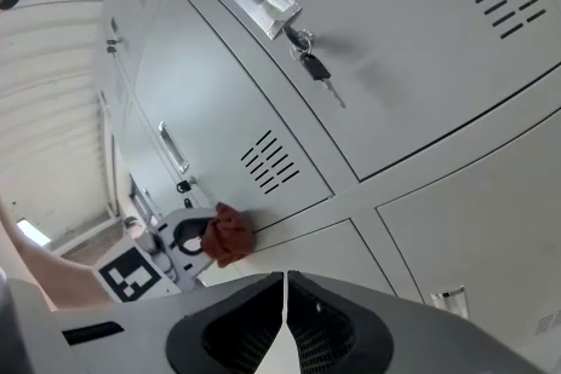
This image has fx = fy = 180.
[request] How wide does the hand have to open to take the cloth at pixel (x=229, y=235), in m? Format: JSON
[reply] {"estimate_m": 0.072}
[request] Can you tell how far the black-headed key at pixel (x=314, y=68) is from the camera, in m? Format: JSON
[reply] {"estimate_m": 0.120}
